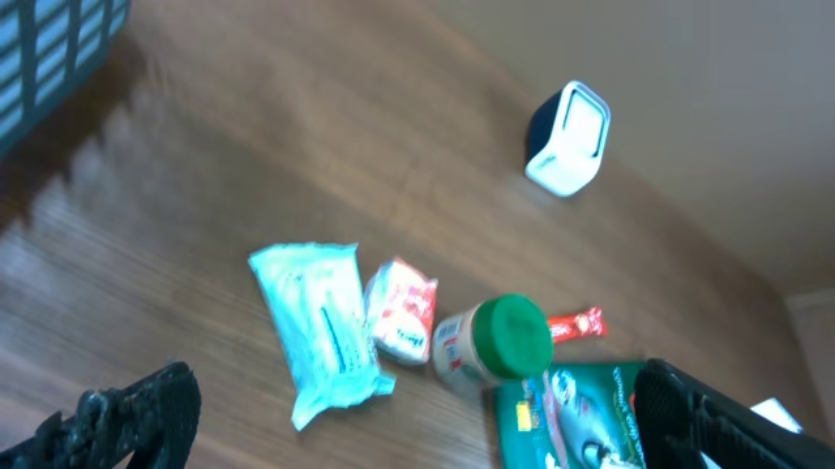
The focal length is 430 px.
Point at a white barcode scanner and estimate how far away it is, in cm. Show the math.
Location: (569, 123)
Edges: (554, 193), (578, 81)
Apparent size = √((578 - 554)² + (193 - 81)²) = 115 px
True size ≈ 15.2 cm
Depth = focal length · true size / apparent size = 430 · 15.2 / 115 = 56.8 cm
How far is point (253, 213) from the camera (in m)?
0.337
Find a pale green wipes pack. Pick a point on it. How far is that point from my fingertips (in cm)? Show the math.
Where the fingertips would meet: pixel (414, 385), depth ≈ 9.5 cm
Pale green wipes pack: pixel (305, 272), depth ≈ 31.0 cm
Ahead = object depth - fingertip depth = 31.0 - 9.5 = 21.5 cm
Right of the fingertips ≈ -8.1 cm
Down from the fingertips ≈ -0.6 cm
Straight-line distance = √(ahead² + right² + down²) = √(21.5² + (-8.1)² + (-0.6)²) = 23.0 cm
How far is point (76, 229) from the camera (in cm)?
26.7
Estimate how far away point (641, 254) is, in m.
0.655
